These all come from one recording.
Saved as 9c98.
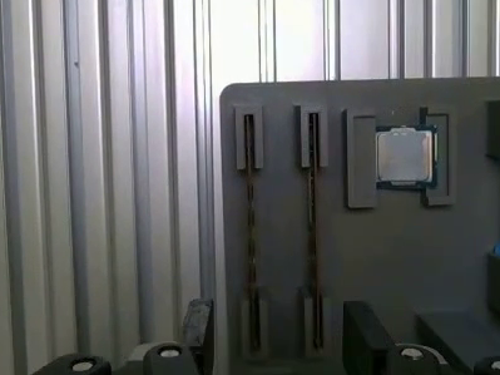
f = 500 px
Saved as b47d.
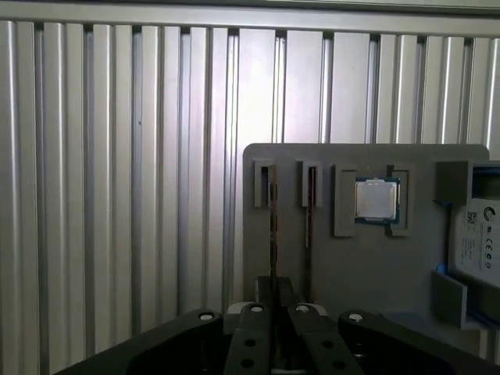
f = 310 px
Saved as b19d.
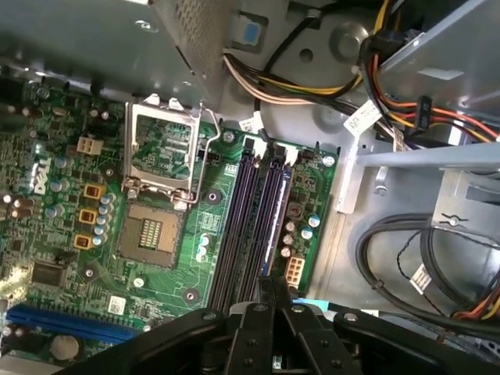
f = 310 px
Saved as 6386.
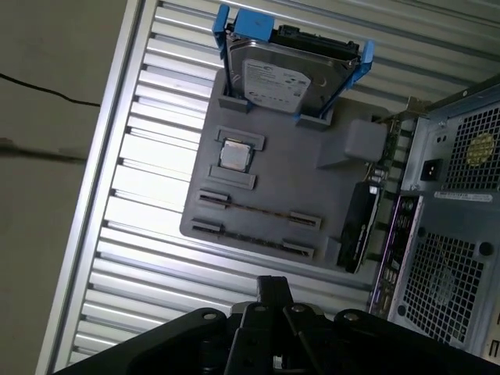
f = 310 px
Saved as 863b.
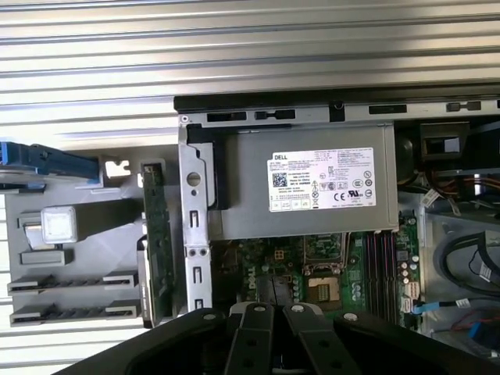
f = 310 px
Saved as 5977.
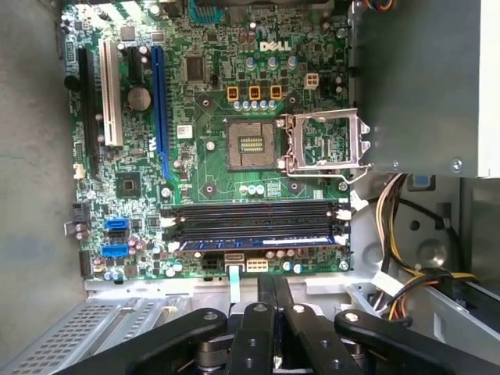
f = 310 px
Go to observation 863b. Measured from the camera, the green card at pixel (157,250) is 319 millimetres away.
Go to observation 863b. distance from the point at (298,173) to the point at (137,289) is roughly 262 millimetres
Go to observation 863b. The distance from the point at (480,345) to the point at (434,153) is 262 millimetres.
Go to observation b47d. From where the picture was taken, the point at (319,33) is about 251 millimetres away.
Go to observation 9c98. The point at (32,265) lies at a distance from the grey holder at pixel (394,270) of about 221 millimetres.
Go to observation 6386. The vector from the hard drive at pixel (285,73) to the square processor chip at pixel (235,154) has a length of 124 millimetres.
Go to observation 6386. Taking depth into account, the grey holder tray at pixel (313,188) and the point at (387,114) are 128 millimetres apart.
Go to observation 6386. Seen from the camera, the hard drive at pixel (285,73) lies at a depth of 260 millimetres.
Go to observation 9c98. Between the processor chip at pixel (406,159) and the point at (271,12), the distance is 118 millimetres.
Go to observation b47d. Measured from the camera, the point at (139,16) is 249 millimetres away.
